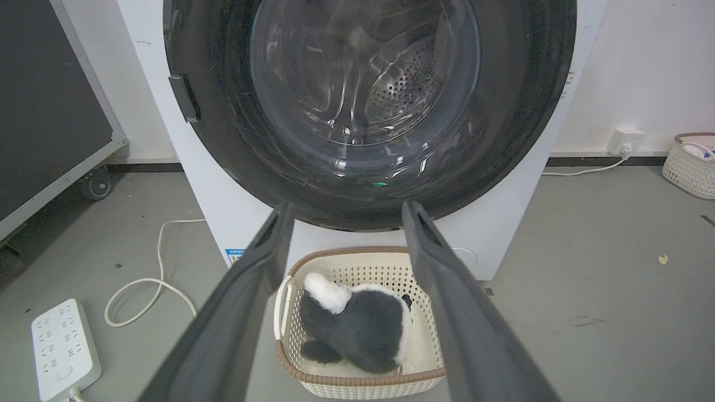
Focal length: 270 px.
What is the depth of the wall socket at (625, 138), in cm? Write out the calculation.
Actual size ≈ 9.8 cm
Edge pixels: (619, 155), (630, 128)
Size in the image = sqrt((630 - 619)^2 + (155 - 128)^2) = 29 px
Depth = focal length * actual size / size in the image = 270 * 9.8 / 29 = 91.2 cm
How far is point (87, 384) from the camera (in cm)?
50.1
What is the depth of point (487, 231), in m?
0.528
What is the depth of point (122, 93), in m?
0.934
